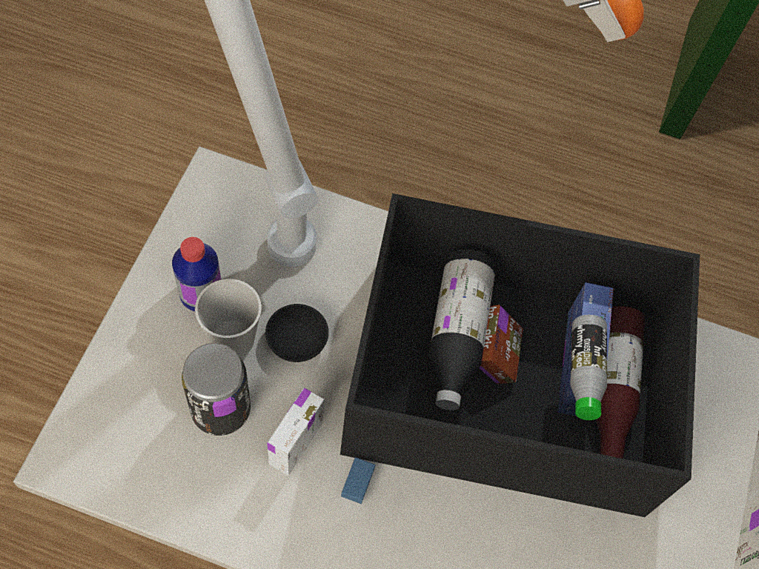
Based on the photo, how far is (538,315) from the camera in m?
1.39

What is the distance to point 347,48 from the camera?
2503mm

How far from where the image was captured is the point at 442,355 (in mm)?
1234

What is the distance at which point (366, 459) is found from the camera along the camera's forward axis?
4.173ft

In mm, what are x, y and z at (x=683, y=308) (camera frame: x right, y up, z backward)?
(386, -31, -1254)

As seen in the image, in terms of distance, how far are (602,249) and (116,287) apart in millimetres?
1227

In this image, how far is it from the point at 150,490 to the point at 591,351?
1.887 ft

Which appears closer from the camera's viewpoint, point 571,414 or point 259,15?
point 571,414

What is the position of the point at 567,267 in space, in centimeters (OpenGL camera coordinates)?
(25.3, 2.3, -132.8)

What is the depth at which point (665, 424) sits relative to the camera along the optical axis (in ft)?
4.04

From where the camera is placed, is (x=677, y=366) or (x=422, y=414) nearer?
(x=677, y=366)

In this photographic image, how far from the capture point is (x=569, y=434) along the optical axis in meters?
1.31

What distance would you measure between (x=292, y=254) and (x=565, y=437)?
1.464 feet

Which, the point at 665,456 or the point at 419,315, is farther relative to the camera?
the point at 419,315

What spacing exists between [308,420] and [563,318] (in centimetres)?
41.0

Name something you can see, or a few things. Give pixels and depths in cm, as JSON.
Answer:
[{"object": "bottle", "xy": [461, 322], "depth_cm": 124.7}, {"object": "cup", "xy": [229, 314], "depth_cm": 133.5}]

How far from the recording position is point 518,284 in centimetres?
139.3

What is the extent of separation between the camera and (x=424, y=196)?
2312mm
